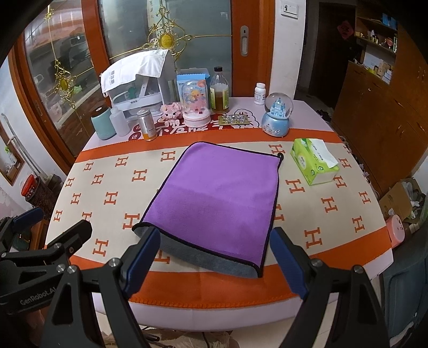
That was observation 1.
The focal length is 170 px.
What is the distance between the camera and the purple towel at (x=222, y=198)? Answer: 390 millimeters from the camera.
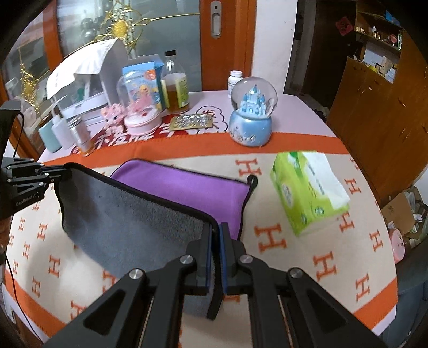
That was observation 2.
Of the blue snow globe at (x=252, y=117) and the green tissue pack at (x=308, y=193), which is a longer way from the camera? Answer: the blue snow globe
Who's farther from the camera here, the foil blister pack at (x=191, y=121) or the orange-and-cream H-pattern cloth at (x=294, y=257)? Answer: the foil blister pack
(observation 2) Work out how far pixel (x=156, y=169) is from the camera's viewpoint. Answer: The camera is 316 millimeters from pixel (x=156, y=169).
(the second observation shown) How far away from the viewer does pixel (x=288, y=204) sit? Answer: Close to 250 millimeters.
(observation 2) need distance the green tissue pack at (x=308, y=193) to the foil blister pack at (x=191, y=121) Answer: Straight line: 335 millimeters.
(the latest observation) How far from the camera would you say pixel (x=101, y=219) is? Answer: Pixel (x=101, y=219) sits about 194 millimeters away.
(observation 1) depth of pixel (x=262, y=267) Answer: Estimated at 288 millimeters.
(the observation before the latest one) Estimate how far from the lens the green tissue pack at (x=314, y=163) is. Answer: Around 373 millimeters.
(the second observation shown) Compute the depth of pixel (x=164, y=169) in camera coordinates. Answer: Roughly 316 millimeters.
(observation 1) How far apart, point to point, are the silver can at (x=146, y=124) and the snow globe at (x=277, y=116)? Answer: Approximately 440 millimeters.
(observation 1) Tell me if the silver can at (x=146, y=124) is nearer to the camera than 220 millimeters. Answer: nope
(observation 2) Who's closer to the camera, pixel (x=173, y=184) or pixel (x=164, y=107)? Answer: The closer one is pixel (x=173, y=184).
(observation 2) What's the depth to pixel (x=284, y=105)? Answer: It's 510 millimeters away.
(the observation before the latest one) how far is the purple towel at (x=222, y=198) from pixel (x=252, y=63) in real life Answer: It comes to 670 millimeters.
